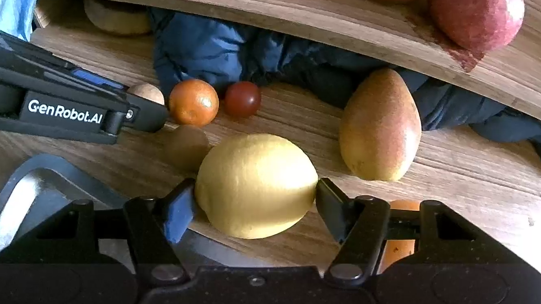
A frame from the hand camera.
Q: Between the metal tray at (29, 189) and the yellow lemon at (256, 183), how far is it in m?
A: 0.172
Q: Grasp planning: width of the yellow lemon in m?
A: 0.054
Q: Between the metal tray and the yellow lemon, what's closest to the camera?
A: yellow lemon
